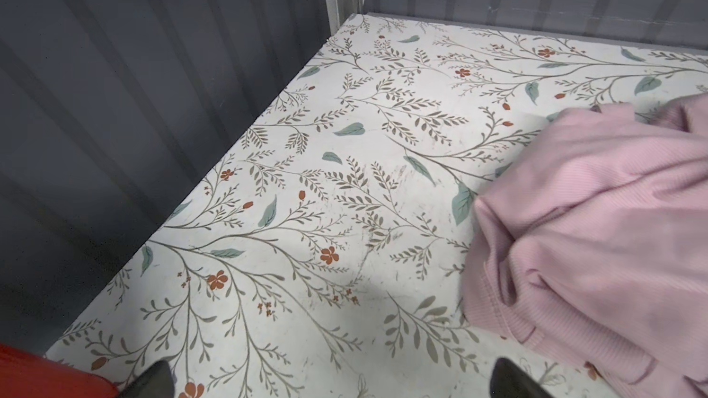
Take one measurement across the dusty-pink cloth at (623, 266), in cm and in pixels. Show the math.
Physical size ≈ 19.5 cm
Endpoints: (623, 104), (623, 396)
Size in pixels = 396 - 104 = 292 px
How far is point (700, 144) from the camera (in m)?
0.180
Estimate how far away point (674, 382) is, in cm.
14.5
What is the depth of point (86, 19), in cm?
23.5
